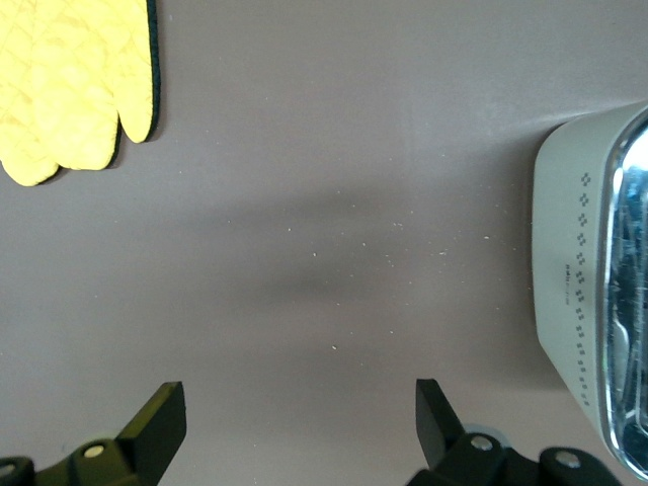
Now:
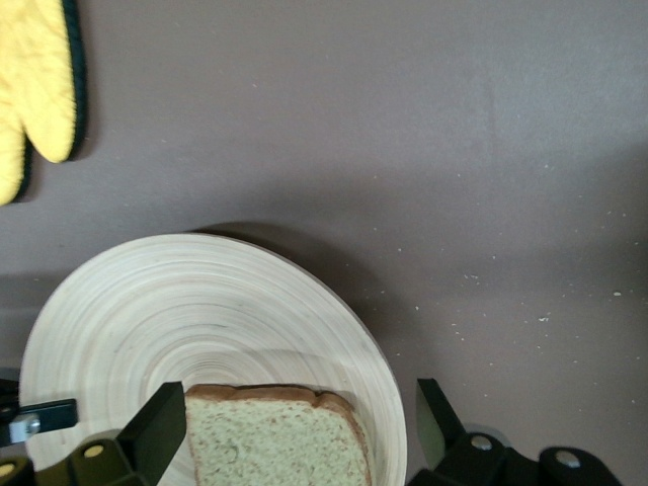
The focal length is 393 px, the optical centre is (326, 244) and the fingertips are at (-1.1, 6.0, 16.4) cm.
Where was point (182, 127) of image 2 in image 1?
[220, 122]
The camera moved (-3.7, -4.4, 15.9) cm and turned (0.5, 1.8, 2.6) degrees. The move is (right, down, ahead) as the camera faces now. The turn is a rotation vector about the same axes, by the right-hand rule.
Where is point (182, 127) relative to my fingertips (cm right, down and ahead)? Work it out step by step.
Same point in image 1: (220, 122)
Lens distortion: small, but there's too little parallax to triangulate reliably
Depth ≈ 28.8 cm
Right of the camera = (x - centre x) * depth / focal length = (182 - 326) * 28.8 / 393 = -10.6 cm
Down from the camera = (y - centre y) * depth / focal length = (127 - 244) * 28.8 / 393 = -8.6 cm
From the fingertips = (right, down, depth) - fingertips = (-10.6, -8.6, 28.8) - (-1.1, 6.0, 16.4) = (-9.5, -14.6, 12.4) cm
Between the fingers? no
